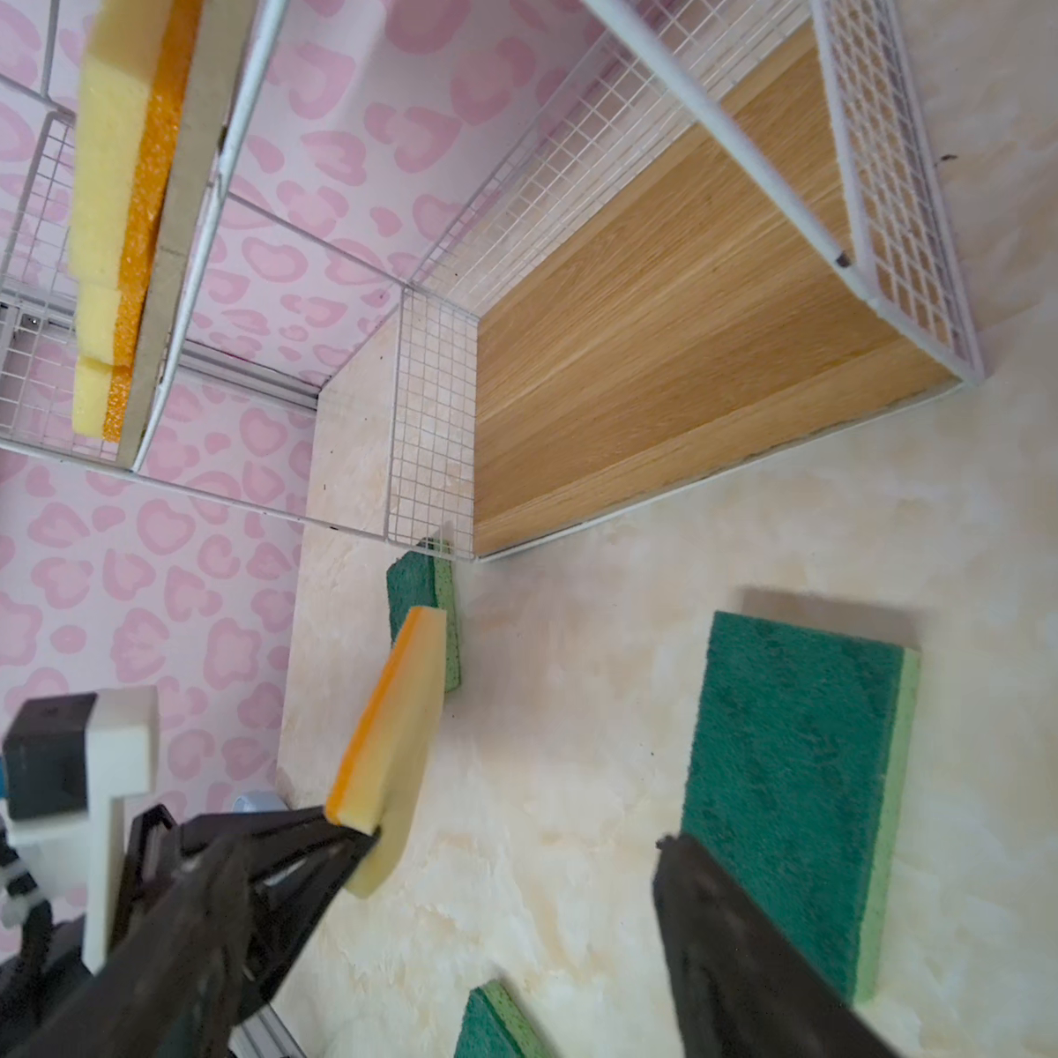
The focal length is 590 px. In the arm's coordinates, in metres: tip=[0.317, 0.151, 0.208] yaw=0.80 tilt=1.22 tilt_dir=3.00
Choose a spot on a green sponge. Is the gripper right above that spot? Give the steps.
Green sponge: at (798, 805)
Spot straight below the gripper: (956, 828)
Offset right in the picture ≈ -0.039 m
Offset up in the picture ≈ 0.006 m
Picture right, in the arm's axes = (cos(yaw), sin(yaw)) = (cos(0.80), sin(0.80)) = (0.697, 0.717)
Picture up, in the arm's axes = (-sin(yaw), cos(yaw)) = (-0.717, 0.697)
Move = offset right * picture right + offset up * picture up = -0.039 * (0.697, 0.717) + 0.006 * (-0.717, 0.697) = (-0.031, -0.024) m
Goal = tip + move = (0.317, 0.151) + (-0.031, -0.024) = (0.286, 0.127) m
Distance to move = sqrt((-0.031)^2 + (-0.024)^2) = 0.039 m
Lined up (within 0.02 m)? 0.039 >= 0.02, so no
